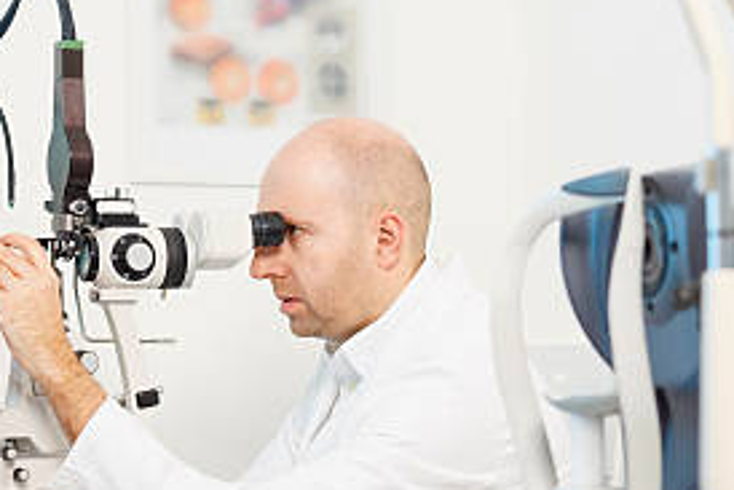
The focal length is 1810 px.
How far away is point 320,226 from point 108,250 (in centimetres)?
30

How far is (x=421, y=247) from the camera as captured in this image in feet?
8.07

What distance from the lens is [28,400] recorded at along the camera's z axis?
2264 millimetres

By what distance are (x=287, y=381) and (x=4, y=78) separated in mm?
781

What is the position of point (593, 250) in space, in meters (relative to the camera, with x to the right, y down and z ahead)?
(0.17, 0.00, 1.38)

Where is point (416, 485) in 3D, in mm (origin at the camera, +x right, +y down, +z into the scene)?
(59, 289, 2163)

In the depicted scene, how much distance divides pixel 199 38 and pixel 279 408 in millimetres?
730

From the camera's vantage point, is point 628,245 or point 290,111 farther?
point 290,111

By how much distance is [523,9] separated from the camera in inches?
149

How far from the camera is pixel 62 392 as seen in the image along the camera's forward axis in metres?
2.20

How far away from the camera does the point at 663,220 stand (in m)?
1.27

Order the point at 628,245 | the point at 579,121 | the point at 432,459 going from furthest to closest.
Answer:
the point at 579,121, the point at 432,459, the point at 628,245

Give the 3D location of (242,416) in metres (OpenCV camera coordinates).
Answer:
(-0.24, 0.33, 3.48)

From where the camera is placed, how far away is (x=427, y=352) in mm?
2262

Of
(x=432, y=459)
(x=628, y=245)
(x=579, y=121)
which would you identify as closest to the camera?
(x=628, y=245)

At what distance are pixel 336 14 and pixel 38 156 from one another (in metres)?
0.69

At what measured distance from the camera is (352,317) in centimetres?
241

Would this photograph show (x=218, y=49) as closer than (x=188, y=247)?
No

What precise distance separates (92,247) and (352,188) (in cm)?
36

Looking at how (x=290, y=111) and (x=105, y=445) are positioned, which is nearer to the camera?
(x=105, y=445)

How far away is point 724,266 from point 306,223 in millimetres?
1312

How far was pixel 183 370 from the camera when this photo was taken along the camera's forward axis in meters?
3.45

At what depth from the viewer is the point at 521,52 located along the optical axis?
3788 millimetres
